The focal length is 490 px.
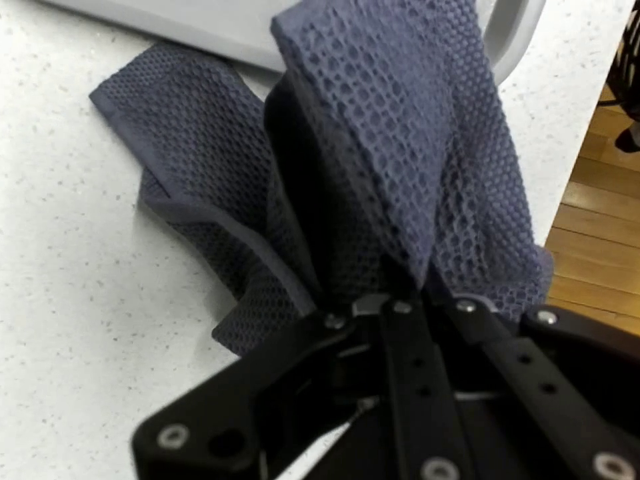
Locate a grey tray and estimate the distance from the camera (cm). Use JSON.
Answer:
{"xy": [187, 23], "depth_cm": 25.3}

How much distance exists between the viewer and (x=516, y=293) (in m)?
0.171

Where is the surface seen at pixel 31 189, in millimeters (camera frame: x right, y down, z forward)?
(-173, -30, 290)

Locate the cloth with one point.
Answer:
(381, 99)

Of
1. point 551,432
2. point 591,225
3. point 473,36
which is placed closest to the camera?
point 551,432

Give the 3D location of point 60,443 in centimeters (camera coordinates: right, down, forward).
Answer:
(-17.8, 14.0, 33.5)

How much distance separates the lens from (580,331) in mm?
113

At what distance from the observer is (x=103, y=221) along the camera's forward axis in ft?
0.971

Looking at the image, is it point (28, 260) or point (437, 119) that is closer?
point (437, 119)

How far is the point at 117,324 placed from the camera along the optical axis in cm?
31.3

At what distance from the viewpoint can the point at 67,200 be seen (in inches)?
11.50

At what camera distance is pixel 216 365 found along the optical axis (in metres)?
0.323

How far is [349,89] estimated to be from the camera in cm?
13.1

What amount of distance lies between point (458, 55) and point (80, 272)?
257 mm

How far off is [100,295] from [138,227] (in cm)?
5.3

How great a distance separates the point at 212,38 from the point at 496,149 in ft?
0.545

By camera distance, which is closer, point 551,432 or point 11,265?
point 551,432

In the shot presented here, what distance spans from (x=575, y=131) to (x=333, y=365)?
9.57 inches

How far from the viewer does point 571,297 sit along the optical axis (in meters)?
1.244
